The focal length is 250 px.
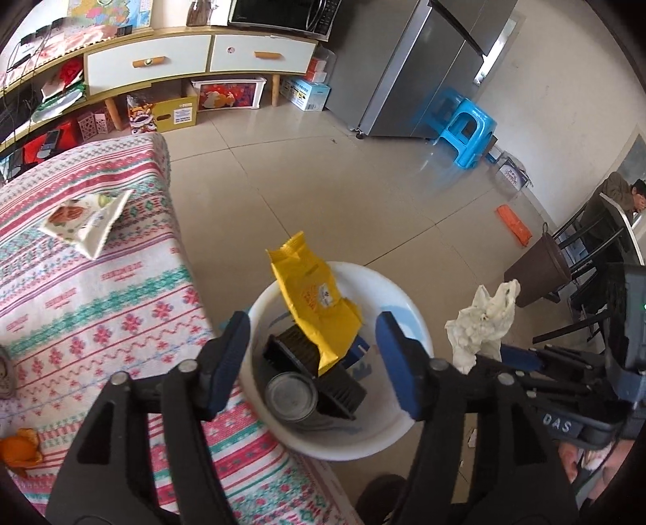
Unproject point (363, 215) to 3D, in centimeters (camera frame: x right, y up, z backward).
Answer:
(16.6, 12.6, -78.4)

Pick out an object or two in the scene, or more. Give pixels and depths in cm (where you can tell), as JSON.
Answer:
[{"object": "white bin", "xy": [397, 428], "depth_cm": 17.0}, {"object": "seated person", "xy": [621, 198]}, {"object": "orange peel", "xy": [20, 448]}, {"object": "blue stool", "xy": [468, 133]}, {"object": "low TV cabinet", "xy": [161, 60]}, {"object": "grey fridge", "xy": [424, 68], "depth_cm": 82.2}]

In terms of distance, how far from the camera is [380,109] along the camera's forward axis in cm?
94.9

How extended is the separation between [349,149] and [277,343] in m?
0.99

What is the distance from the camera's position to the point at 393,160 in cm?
109.8

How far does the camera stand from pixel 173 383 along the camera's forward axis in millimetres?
61

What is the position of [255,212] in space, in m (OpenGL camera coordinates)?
(-0.153, 0.114, -0.657)

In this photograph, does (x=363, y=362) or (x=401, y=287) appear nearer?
(x=363, y=362)

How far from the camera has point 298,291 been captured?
20.6cm

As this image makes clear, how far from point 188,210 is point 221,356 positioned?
0.61m

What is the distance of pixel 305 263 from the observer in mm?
214

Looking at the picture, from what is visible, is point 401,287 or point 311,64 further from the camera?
point 311,64

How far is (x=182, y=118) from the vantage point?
74.8 cm

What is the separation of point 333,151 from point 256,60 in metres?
0.52

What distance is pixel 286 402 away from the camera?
0.20 metres

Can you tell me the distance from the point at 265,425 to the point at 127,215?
225 mm

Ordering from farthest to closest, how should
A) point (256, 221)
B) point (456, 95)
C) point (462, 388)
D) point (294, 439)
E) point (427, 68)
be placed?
point (456, 95), point (427, 68), point (256, 221), point (294, 439), point (462, 388)

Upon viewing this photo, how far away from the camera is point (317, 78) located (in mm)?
1034
